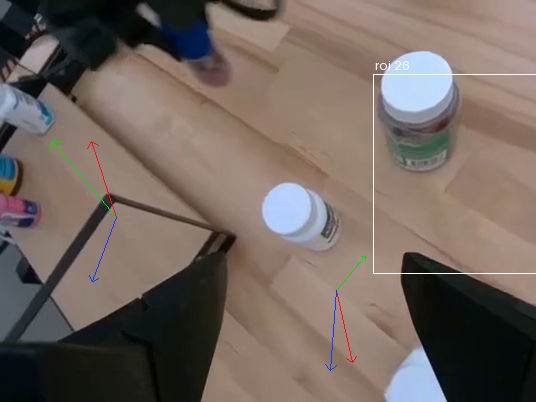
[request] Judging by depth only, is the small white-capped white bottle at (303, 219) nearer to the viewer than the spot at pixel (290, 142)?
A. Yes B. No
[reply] A
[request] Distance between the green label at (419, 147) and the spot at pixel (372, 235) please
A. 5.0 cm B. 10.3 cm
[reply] B
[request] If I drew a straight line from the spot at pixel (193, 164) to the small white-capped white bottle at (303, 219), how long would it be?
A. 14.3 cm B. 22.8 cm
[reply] B
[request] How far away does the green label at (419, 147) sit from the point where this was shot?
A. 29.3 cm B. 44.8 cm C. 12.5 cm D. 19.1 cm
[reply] A
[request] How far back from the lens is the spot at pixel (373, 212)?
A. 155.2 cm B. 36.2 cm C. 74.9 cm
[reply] B
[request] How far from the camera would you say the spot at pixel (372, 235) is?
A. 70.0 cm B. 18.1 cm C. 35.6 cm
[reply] C
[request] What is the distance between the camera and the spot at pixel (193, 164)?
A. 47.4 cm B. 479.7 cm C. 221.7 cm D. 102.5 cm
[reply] A
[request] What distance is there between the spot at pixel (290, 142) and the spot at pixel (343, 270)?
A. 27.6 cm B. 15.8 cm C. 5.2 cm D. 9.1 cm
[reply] B
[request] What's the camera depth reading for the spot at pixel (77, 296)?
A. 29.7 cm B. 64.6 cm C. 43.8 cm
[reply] C
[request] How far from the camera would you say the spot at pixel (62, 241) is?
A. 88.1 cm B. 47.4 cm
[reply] B
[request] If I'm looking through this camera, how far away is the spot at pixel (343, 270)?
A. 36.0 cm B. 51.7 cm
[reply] A
